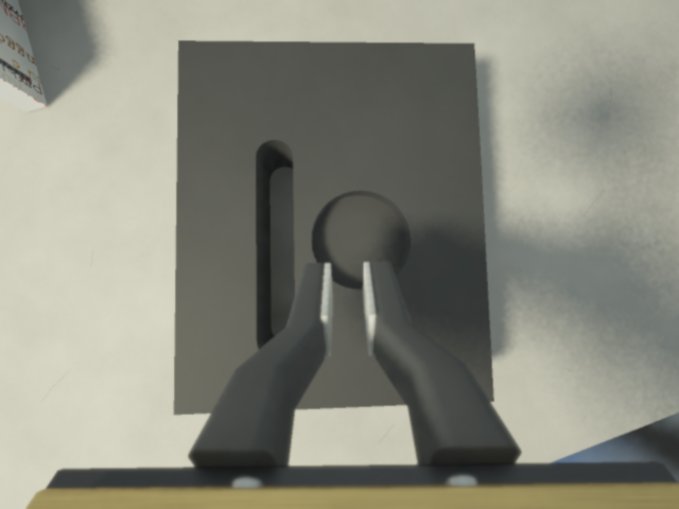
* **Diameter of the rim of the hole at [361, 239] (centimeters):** 4.9
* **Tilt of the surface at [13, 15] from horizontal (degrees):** 90
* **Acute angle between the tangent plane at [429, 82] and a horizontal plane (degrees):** 0
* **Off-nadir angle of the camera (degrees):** 4
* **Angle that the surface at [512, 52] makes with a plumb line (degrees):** 90
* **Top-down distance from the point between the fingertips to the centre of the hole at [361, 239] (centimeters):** 2.2
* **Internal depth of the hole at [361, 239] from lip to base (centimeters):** 0.9
